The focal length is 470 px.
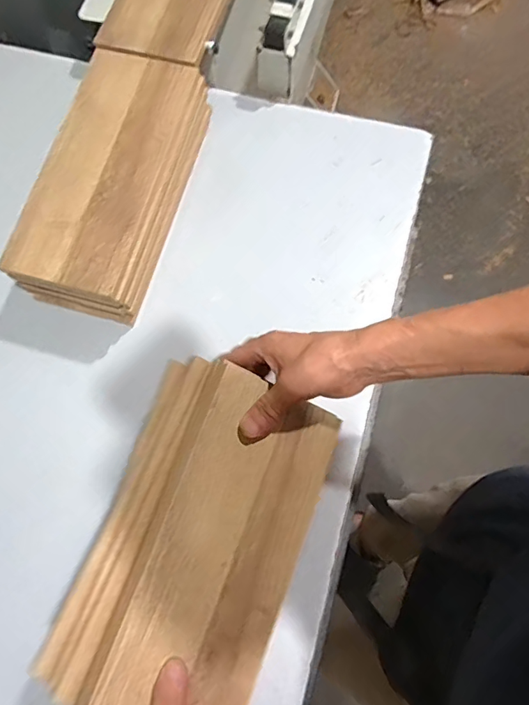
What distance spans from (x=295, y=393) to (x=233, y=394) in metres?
0.056

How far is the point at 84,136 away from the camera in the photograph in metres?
0.540

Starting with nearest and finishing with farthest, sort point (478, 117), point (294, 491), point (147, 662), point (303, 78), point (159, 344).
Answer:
point (147, 662) → point (294, 491) → point (159, 344) → point (303, 78) → point (478, 117)

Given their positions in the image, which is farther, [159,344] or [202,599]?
[159,344]

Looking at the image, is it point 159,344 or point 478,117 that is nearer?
point 159,344

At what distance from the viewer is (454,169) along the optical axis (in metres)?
1.705

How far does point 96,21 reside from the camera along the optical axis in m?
0.624

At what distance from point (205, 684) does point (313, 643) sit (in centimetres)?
15.2

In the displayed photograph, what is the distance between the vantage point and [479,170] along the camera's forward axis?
5.635ft

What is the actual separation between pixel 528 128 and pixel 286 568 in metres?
1.937

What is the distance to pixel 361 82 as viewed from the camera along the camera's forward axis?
1.781 m

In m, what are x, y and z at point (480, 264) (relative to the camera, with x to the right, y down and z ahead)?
(0.725, -0.296, 1.604)

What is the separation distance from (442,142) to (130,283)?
1.653m

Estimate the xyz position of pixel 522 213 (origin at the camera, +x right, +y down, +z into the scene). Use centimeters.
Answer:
(88.8, -47.8, 164.6)

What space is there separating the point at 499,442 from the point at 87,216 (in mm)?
1416

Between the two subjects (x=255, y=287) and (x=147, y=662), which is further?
(x=255, y=287)

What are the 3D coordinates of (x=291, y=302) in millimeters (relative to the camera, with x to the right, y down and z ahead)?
(33, -61, 582)

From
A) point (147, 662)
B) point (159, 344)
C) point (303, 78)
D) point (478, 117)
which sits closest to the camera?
point (147, 662)

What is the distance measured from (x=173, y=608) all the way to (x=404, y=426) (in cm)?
126.5

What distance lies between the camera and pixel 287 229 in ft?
2.055

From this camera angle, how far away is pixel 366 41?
185.5 centimetres

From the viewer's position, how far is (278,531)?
1.346 feet

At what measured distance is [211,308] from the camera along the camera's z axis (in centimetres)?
58.8
